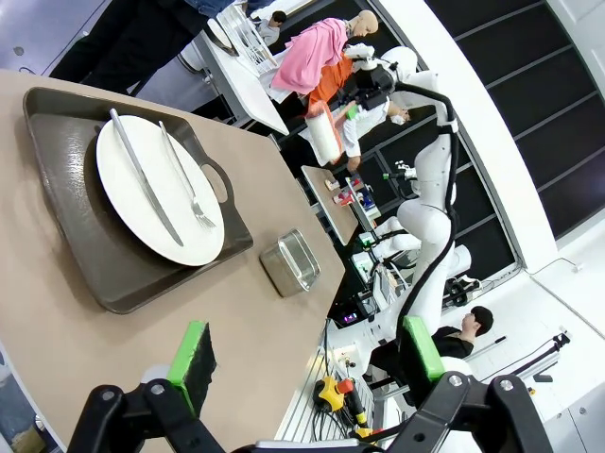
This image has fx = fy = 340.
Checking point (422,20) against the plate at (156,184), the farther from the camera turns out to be point (422,20).
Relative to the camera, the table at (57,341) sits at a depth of 0.24 m.
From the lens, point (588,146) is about 3.71 m away.
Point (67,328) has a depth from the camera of 0.25 m.
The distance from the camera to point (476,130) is 4.25 m.
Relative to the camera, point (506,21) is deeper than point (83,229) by 3.35 m.
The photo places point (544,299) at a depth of 3.43 m.
